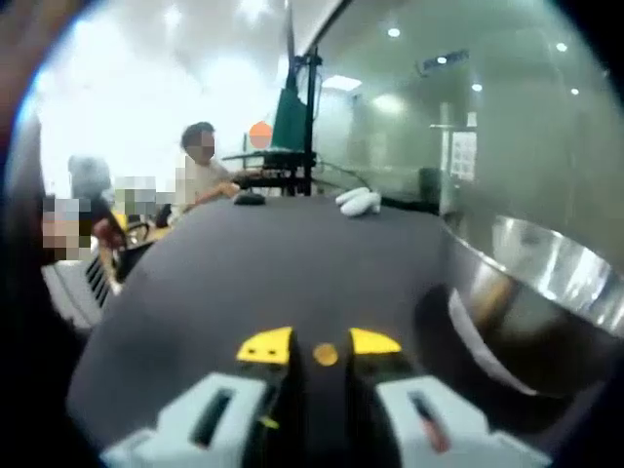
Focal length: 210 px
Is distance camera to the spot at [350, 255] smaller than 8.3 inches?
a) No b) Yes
a)
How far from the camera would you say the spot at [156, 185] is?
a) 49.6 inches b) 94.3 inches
b)
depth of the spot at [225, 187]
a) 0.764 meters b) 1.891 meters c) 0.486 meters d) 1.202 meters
d)
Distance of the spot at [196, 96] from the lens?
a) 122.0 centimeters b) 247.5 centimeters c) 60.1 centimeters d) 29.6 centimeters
b)
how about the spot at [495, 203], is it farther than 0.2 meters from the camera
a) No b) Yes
b)
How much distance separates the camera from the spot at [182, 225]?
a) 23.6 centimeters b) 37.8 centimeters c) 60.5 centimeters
b)
